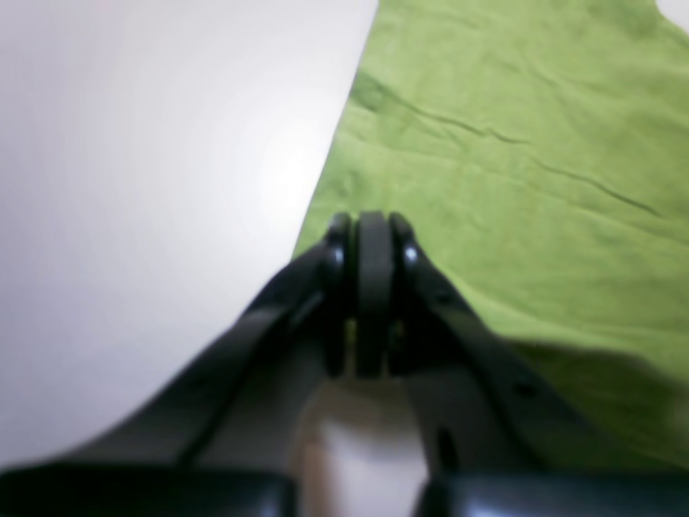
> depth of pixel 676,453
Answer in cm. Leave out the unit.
19.6
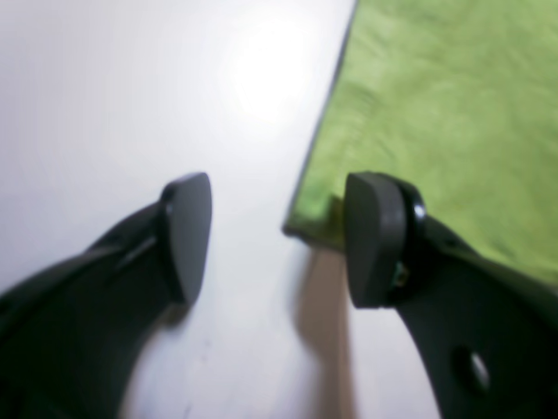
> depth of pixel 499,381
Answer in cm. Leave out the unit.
6.0
